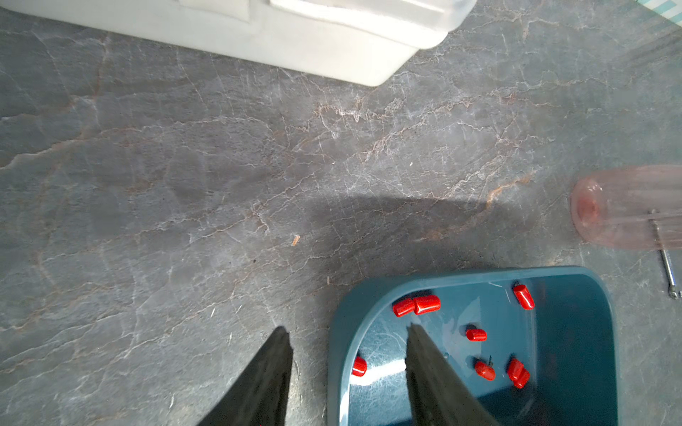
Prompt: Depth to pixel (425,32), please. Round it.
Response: ~5 inches

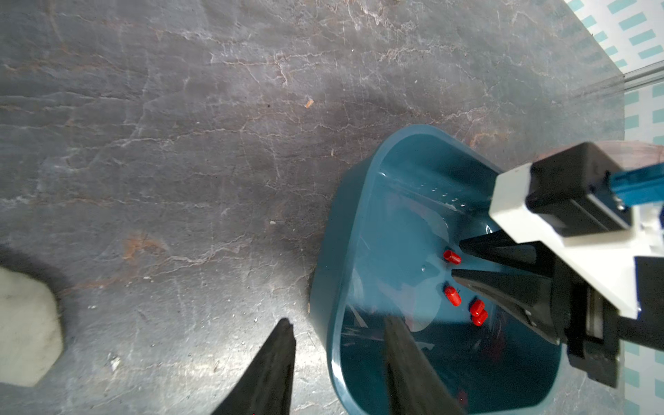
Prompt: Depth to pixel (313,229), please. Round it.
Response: ~7 inches

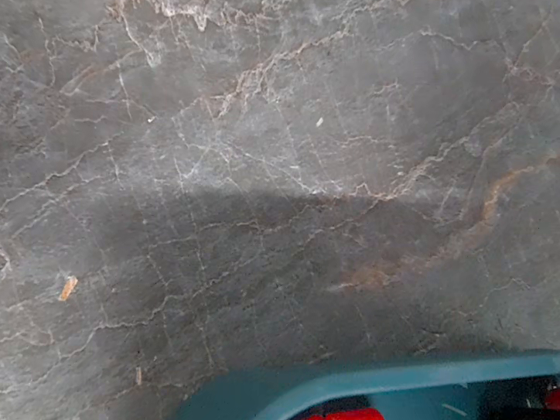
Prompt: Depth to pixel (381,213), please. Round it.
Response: ~9 inches

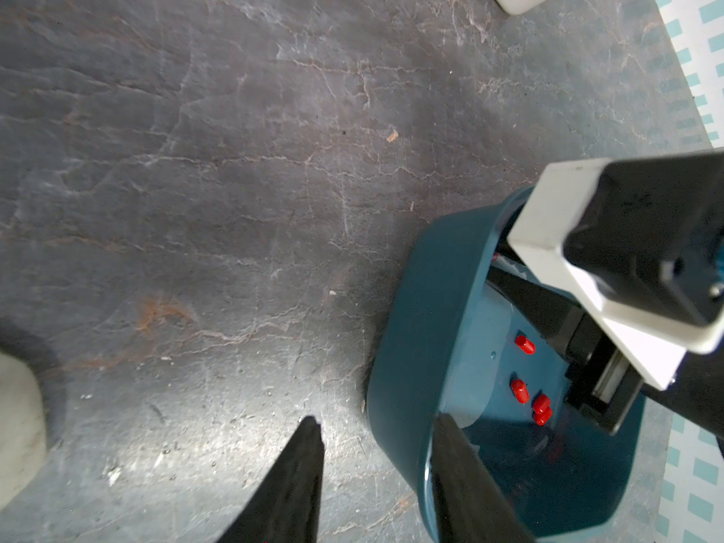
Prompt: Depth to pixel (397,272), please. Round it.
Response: ~7 inches

